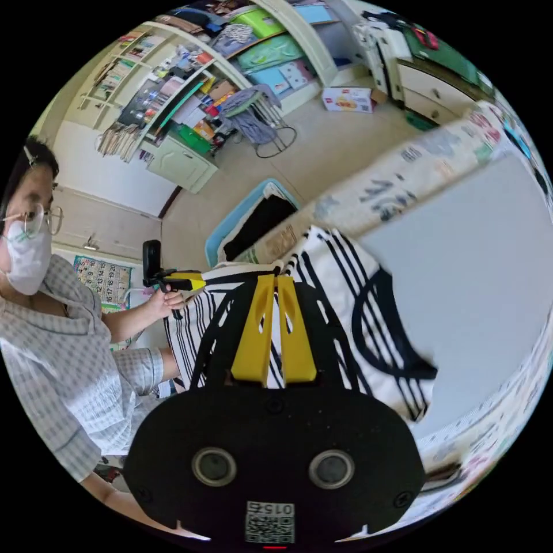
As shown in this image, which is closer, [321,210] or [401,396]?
[401,396]

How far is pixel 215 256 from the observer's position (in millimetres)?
1194

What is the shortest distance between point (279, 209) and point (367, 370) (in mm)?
841

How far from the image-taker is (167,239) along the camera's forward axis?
2.504 meters

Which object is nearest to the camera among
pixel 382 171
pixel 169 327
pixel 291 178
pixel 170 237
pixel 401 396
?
pixel 401 396

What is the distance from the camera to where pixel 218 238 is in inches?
46.94

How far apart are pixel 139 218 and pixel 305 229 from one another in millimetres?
3705

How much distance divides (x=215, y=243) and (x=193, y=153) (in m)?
1.574

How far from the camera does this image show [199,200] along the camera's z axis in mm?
2099

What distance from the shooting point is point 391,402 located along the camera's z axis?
0.260 metres

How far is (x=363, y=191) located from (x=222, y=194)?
188.2 centimetres

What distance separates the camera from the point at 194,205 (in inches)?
84.31

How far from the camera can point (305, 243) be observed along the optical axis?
450 mm

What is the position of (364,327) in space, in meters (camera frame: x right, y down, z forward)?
(0.198, 0.107, 0.333)

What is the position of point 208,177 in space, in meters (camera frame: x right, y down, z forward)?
(-1.049, -1.544, 2.020)

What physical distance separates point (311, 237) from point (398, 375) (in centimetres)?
41.9

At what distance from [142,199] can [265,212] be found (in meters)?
3.213

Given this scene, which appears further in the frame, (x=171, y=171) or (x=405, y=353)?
(x=171, y=171)

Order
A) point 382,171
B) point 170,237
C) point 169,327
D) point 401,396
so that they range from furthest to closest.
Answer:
point 170,237 > point 169,327 > point 382,171 > point 401,396

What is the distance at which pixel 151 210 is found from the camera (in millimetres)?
2634

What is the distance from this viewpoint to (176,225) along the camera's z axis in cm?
239.0

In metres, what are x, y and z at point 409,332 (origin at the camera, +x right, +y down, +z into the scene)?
(0.291, 0.116, 0.281)
